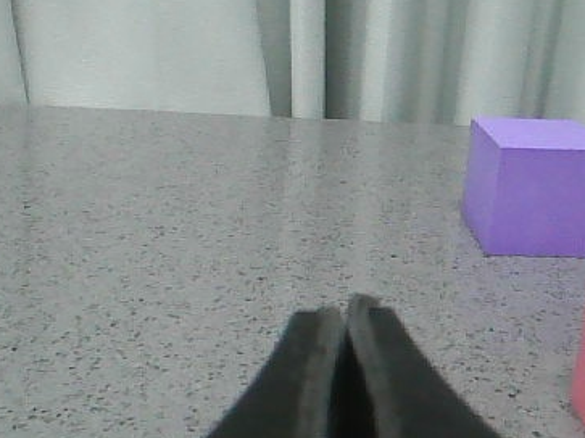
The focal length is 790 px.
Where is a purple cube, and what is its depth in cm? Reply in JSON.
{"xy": [539, 173], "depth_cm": 40.0}
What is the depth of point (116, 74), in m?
0.65
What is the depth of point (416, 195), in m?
0.50
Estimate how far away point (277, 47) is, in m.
0.66
